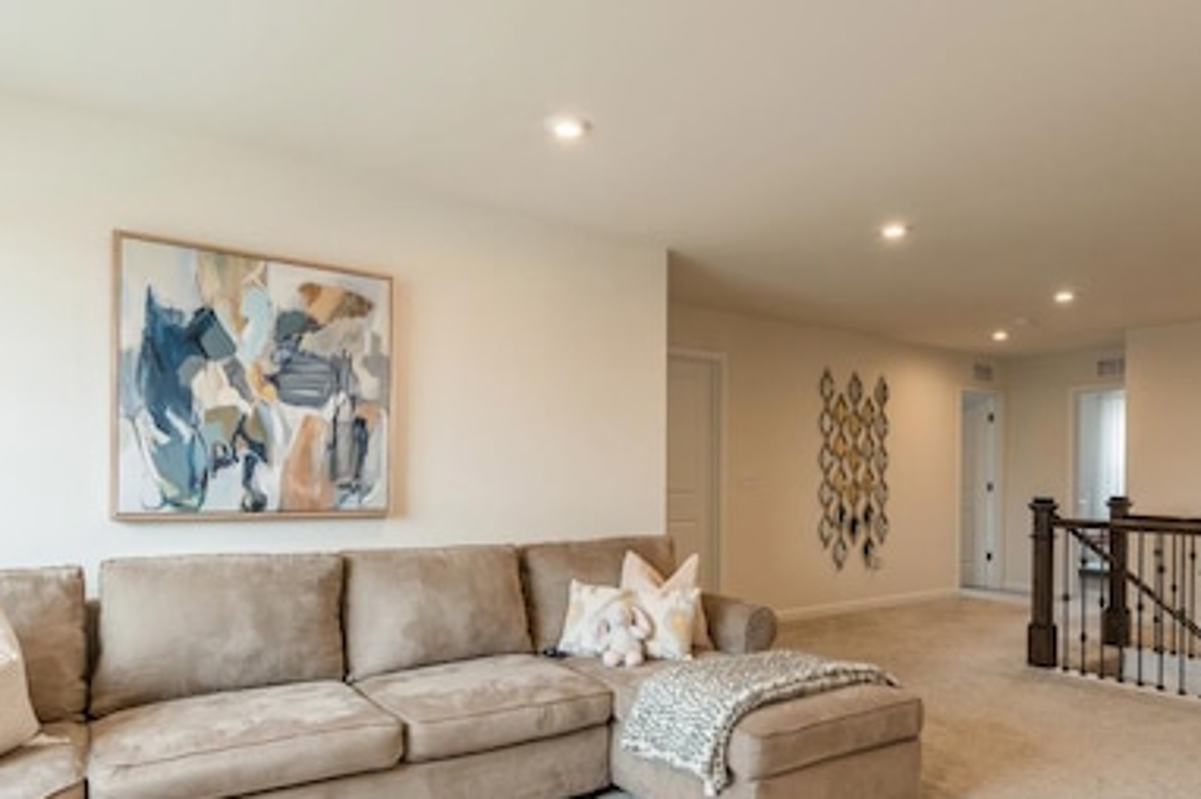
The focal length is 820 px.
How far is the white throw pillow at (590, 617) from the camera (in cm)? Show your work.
Opposite edges: (605, 585), (592, 657)
Physical size ≈ 30.2 cm
Size in pixels = √((605 - 592)² + (657 - 585)²) = 73 px
Distance from the camera = focal length · physical size / size in pixels = 820 · 30.2 / 73 = 339.2 cm
